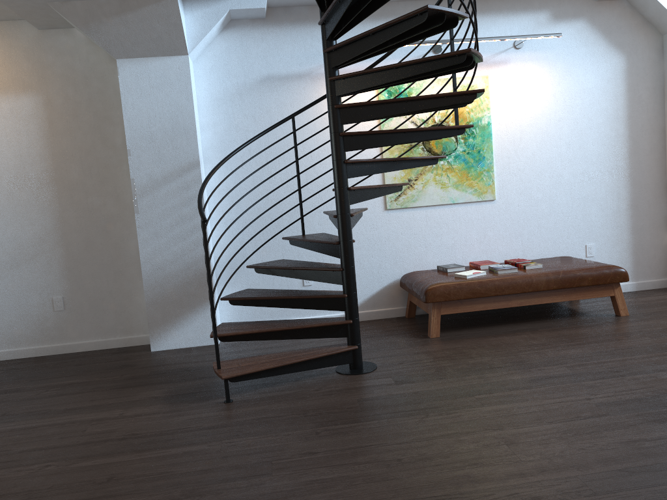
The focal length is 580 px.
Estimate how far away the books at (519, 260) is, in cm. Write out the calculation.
Edges: (504, 261), (531, 261)
Actual size ≈ 25.9 cm
Size in the image = 531 − 504 = 27 px
Depth = focal length × actual size ÷ size in the image = 580 × 25.9 ÷ 27 = 556.4 cm
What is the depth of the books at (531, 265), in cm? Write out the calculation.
Edges: (517, 266), (542, 264)
Actual size ≈ 22.6 cm
Size in the image = √((542 − 517)² + (266 − 264)²) = 25 px
Depth = focal length × actual size ÷ size in the image = 580 × 22.6 ÷ 25 = 524.3 cm
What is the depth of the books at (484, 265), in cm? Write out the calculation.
Edges: (469, 265), (499, 263)
Actual size ≈ 28.3 cm
Size in the image = √((499 − 469)² + (265 − 263)²) = 30 px
Depth = focal length × actual size ÷ size in the image = 580 × 28.3 ÷ 30 = 547.1 cm
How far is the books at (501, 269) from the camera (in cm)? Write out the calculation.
Edges: (488, 270), (517, 268)
Actual size ≈ 25.7 cm
Size in the image = √((517 − 488)² + (270 − 268)²) = 29 px
Depth = focal length × actual size ÷ size in the image = 580 × 25.7 ÷ 29 = 514.0 cm
